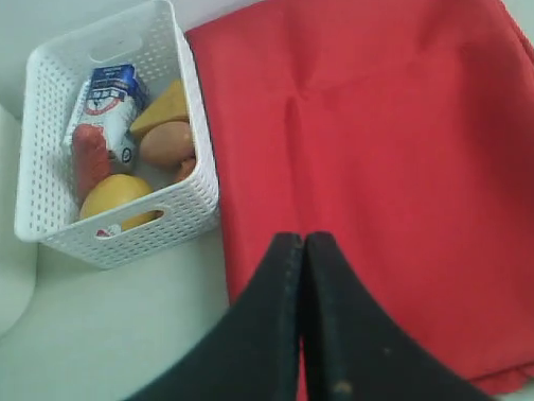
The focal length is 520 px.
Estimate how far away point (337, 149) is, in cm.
44.1
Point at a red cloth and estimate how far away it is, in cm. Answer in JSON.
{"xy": [388, 115], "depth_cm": 44.9}
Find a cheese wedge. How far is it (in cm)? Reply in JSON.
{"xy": [168, 108], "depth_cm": 48.2}
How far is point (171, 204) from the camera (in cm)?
38.6
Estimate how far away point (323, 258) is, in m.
0.10
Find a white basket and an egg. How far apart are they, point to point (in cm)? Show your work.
White basket: at (145, 35), depth ≈ 51.2 cm
Egg: at (166, 145), depth ≈ 45.9 cm
Difference in the image plane ≈ 11.1 cm
Depth difference = 51.2 − 45.9 = 5.3 cm
Total distance = √(difference in the image plane² + depth difference²) = √(11.1² + 5.3²) = 12.3 cm
